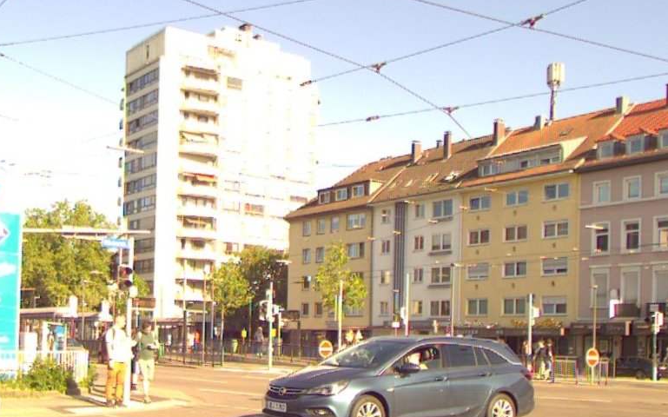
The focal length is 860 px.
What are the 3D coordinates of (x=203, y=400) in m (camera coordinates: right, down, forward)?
(-2.69, 3.82, 17.38)

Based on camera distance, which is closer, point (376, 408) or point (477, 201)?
point (376, 408)

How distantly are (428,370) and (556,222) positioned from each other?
58479 millimetres

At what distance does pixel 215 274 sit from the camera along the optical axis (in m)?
73.0

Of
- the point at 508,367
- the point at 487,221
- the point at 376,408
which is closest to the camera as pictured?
the point at 376,408

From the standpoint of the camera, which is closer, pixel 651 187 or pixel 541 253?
pixel 651 187

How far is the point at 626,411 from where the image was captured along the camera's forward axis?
1750 cm

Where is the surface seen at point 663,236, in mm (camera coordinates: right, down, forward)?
(21686, 2137, 63610)

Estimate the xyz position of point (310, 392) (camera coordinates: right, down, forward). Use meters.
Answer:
(-0.34, 2.55, 12.39)

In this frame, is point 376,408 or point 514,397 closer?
point 376,408

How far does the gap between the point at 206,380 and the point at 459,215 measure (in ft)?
172

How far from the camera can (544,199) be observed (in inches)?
2760

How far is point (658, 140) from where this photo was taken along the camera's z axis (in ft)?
212

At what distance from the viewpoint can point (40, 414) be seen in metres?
13.5

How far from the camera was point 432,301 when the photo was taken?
78809mm

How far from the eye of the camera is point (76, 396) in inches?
655

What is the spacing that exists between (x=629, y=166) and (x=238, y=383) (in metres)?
47.8

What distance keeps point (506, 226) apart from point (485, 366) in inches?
2376

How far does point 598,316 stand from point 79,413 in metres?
55.4

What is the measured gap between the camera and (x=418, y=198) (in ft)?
266

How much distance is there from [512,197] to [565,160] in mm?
5331

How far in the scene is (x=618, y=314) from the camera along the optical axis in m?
62.8

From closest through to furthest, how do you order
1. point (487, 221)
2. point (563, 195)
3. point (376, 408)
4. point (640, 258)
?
point (376, 408), point (640, 258), point (563, 195), point (487, 221)
